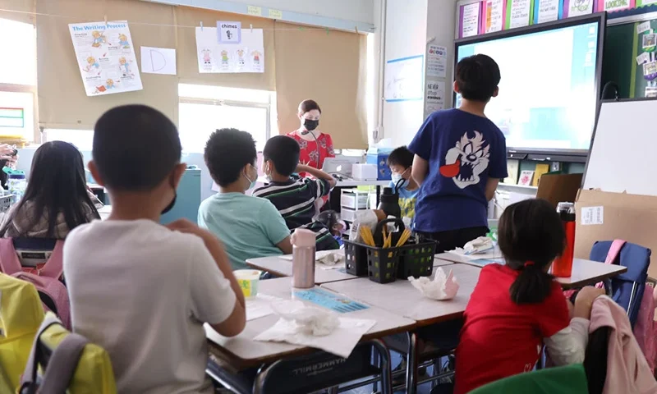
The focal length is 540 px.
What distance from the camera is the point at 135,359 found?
983 mm

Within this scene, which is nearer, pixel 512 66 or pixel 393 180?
pixel 393 180

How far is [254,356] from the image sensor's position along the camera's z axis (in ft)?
3.54

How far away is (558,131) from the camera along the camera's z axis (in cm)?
396

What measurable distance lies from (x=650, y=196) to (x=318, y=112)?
2396mm

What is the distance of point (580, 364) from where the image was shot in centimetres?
85

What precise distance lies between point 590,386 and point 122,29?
438 cm

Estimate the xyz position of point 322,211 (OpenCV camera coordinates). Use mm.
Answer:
(-43, 100, 3730)

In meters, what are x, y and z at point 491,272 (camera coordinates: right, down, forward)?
(0.43, 0.20, 1.41)

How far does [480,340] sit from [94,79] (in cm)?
404

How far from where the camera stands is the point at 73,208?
172 centimetres

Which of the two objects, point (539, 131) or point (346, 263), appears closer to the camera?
point (346, 263)

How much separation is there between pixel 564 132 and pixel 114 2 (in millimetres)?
3712

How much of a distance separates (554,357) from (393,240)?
24.1 inches

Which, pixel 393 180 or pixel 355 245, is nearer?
pixel 355 245

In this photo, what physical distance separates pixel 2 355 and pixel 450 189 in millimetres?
1539

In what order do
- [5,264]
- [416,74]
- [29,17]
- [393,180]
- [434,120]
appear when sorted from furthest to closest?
[416,74] > [29,17] > [393,180] > [434,120] > [5,264]

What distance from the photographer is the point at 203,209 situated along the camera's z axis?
198 centimetres

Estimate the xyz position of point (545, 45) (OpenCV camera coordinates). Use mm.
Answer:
(1628, -1135, 4016)

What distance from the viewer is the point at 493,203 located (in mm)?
4559

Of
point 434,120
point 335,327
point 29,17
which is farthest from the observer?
point 29,17

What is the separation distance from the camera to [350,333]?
1.19m

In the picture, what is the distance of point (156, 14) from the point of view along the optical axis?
464cm
